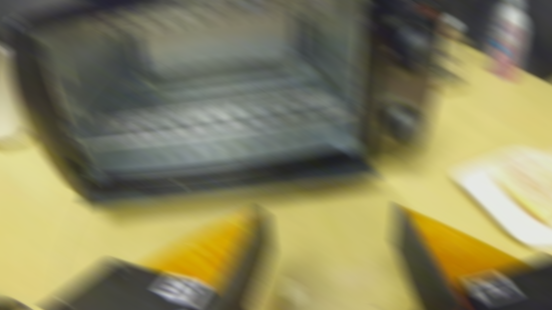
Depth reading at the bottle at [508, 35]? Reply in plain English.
Estimated at 37.6 cm.
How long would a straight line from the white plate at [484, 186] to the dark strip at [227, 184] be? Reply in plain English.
23.1 cm
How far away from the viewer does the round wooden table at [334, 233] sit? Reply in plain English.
Depth: 22.2 cm.
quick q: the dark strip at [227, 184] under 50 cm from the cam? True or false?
true
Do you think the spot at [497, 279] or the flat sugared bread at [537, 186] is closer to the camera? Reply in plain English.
Looks like the spot at [497, 279].
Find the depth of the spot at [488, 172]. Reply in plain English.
About 23.4 cm from the camera.
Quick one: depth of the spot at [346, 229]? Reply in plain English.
Depth: 22.3 cm.
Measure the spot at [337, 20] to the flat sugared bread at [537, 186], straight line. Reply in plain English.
~27.3 cm
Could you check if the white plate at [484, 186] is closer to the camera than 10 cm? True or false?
false
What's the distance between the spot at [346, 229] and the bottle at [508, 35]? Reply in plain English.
51.7 cm
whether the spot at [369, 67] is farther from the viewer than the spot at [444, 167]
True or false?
false
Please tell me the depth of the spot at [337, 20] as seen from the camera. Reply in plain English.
23.8 cm from the camera.
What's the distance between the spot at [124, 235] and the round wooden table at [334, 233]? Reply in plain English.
It's about 18.6 cm.
